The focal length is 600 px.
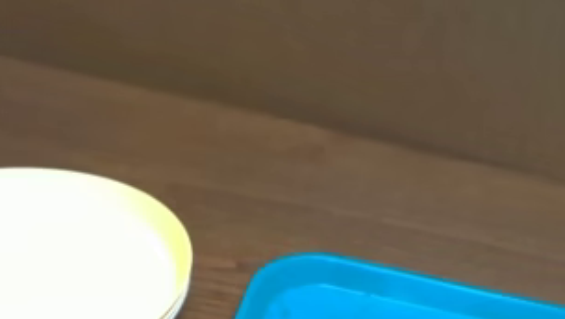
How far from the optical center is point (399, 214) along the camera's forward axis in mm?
485

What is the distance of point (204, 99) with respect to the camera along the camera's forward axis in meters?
0.635

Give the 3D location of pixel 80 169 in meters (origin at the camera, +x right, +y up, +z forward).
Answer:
(-0.147, -0.009, 0.481)

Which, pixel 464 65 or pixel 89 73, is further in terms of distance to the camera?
pixel 89 73

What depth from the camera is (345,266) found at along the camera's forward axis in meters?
0.383

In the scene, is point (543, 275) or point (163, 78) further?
point (163, 78)

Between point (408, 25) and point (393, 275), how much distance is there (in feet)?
0.915

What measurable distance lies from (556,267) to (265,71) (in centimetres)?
33.9

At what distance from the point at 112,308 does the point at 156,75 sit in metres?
0.357

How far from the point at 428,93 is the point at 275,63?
0.155 metres

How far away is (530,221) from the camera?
0.503 metres

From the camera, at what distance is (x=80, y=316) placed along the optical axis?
0.335 meters

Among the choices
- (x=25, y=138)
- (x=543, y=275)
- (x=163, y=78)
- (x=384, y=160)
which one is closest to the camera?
(x=543, y=275)

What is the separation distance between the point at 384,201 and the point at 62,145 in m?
0.260

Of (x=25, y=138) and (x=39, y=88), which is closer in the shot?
(x=25, y=138)

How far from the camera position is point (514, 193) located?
54.8cm

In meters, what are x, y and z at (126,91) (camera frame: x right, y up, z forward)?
(-0.146, 0.063, 0.623)

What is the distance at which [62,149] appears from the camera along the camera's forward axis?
504mm

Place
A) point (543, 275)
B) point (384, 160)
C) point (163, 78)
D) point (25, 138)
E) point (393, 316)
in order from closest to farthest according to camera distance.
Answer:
point (393, 316) → point (543, 275) → point (25, 138) → point (384, 160) → point (163, 78)

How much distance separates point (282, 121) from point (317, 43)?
84 millimetres

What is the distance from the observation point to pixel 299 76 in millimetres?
617

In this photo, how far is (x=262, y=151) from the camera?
55.2 cm

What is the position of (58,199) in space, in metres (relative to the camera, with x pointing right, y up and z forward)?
(-0.136, -0.026, 0.400)
